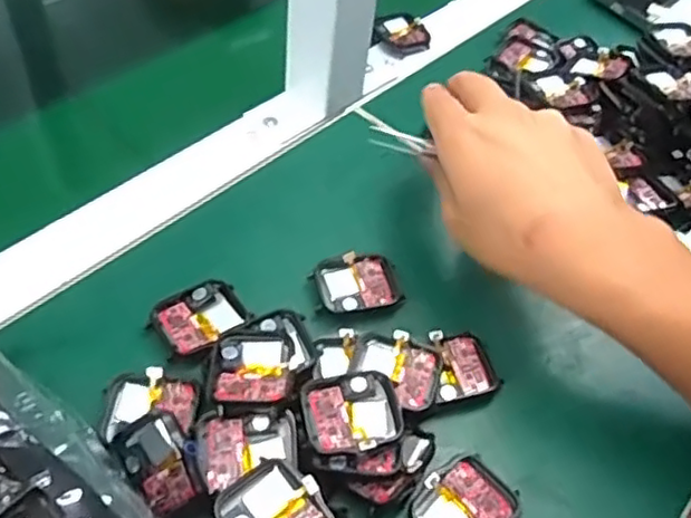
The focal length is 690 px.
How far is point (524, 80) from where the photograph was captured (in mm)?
459

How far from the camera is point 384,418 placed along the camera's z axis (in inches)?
11.98

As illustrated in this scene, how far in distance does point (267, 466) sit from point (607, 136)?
31.4cm

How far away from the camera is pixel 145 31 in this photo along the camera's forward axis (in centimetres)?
125.7

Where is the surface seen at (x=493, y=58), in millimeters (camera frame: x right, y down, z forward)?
(109, -148, 509)

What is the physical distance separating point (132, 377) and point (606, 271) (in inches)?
8.61

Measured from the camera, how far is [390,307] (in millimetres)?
366

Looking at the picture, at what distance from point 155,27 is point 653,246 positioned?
113.5cm

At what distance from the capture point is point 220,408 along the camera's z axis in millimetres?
295

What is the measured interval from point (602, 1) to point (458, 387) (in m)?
0.43

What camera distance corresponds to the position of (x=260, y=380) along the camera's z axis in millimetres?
306

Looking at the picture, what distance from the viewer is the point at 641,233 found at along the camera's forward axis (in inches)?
12.03

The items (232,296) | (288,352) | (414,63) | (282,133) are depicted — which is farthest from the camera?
(414,63)

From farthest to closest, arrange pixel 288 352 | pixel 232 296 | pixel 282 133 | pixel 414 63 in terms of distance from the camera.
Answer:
pixel 414 63 > pixel 282 133 > pixel 232 296 > pixel 288 352

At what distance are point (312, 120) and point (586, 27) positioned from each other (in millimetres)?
283

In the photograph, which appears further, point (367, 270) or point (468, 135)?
point (367, 270)

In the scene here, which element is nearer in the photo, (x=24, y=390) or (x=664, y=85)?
(x=24, y=390)

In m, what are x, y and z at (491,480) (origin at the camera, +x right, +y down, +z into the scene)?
(0.065, 0.098, 0.307)

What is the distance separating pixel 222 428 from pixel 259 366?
0.104 ft

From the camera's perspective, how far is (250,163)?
435 millimetres

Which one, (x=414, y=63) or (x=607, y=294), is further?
(x=414, y=63)

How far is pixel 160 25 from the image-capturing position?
1234mm

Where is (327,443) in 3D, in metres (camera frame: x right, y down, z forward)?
(-0.008, 0.079, 0.295)
